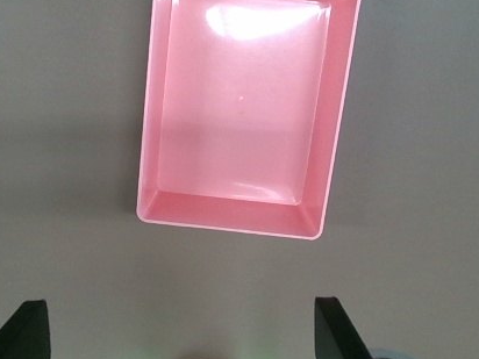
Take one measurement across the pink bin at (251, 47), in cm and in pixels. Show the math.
True size: about 24.5 cm
Edges: (146, 91), (340, 111)
Apparent size = sqrt((340 - 146)^2 + (111 - 91)^2) = 195 px
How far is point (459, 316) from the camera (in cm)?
70.9
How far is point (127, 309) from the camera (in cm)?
72.2
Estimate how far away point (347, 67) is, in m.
0.53
